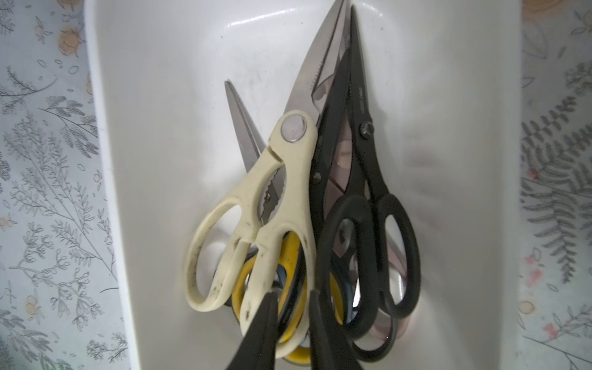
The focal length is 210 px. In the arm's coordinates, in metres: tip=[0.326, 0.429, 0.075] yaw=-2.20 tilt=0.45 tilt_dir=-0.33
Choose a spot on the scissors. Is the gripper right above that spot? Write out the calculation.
Scissors: pixel (288, 152)
Going straight down, the gripper lands at: (295, 297)
Offset right in the image ≈ -0.006 m
Offset up in the image ≈ 0.066 m
Image right, in the arm's axes = (cos(yaw), sin(yaw)) = (cos(-2.20), sin(-2.20)) = (-0.589, -0.808)
Image up, in the arm's axes = (-sin(yaw), cos(yaw)) = (0.808, -0.589)
Move = offset right × image right + offset up × image up = -0.006 × (-0.589, -0.808) + 0.066 × (0.808, -0.589) = (0.057, -0.034) m
New position = tip + move = (0.326, 0.429) + (0.057, -0.034) = (0.383, 0.395) m
Distance to move = √(0.057² + (-0.034)²) = 0.066 m
Lined up (within 0.02 m)? 0.066 ≥ 0.02, so no
